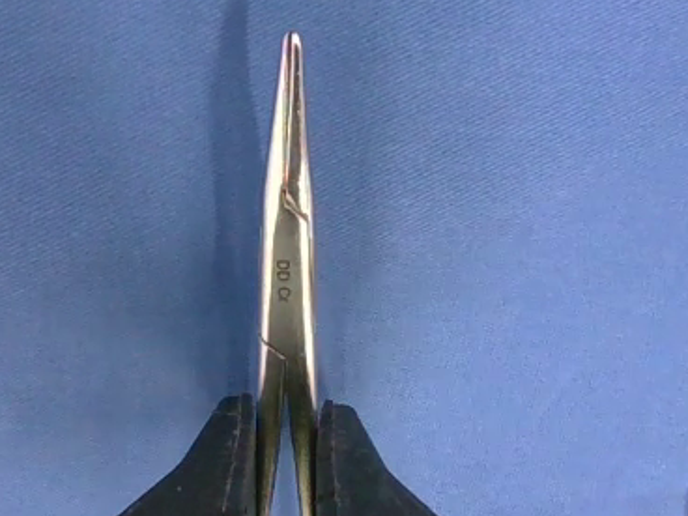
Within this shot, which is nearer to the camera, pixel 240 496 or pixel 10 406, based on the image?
pixel 240 496

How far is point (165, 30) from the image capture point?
0.119 m

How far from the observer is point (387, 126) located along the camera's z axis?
0.132m

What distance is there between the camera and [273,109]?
12.5 cm

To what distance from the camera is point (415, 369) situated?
0.151 m

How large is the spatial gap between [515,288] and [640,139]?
0.033 metres

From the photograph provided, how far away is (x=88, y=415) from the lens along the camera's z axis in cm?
14.1

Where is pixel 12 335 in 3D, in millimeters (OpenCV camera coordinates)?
(-56, 13, 132)

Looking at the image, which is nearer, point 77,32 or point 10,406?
point 77,32

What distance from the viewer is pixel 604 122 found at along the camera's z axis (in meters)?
0.140

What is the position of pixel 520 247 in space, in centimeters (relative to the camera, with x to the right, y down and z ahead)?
(3.1, -0.2, 14.6)

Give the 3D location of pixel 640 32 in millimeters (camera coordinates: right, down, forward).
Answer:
(47, -36, 135)

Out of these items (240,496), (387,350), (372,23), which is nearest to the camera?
(240,496)

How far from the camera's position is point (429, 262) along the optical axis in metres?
0.143

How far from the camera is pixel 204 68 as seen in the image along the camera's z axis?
0.122 metres

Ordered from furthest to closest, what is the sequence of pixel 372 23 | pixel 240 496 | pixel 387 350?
pixel 387 350
pixel 372 23
pixel 240 496

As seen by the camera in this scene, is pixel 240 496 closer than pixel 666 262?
Yes

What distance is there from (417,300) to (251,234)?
0.033 m

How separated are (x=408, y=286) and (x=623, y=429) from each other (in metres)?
0.061

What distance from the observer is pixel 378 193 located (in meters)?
0.136

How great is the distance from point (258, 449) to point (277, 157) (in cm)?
5.2

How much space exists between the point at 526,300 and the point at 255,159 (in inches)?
2.24
